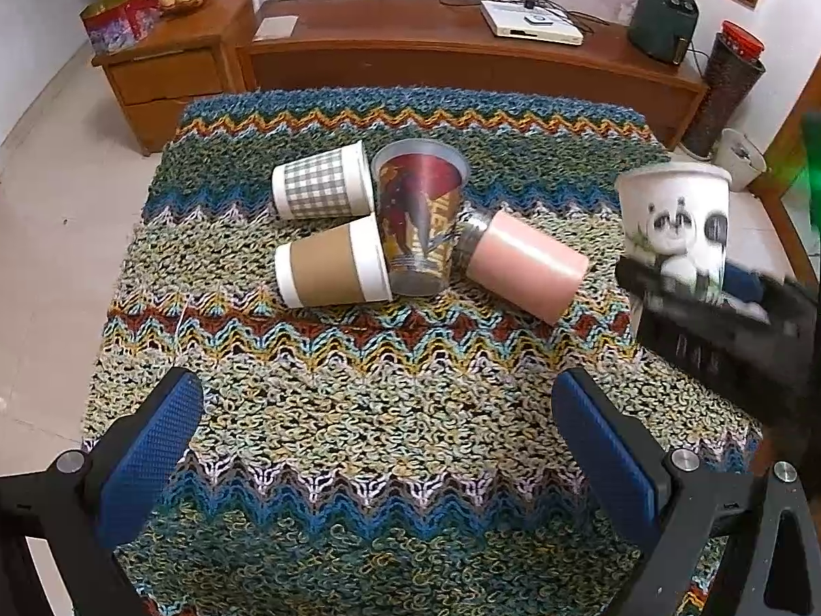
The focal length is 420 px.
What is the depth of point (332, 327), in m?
0.342
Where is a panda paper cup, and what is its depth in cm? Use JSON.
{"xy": [675, 206], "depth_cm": 16.1}
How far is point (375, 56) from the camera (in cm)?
122.2
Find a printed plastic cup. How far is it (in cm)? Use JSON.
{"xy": [422, 175], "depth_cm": 33.5}
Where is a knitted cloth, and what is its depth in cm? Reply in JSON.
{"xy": [377, 501], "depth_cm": 26.5}
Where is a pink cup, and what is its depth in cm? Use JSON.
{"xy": [501, 252], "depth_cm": 31.5}
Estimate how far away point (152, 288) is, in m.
0.364
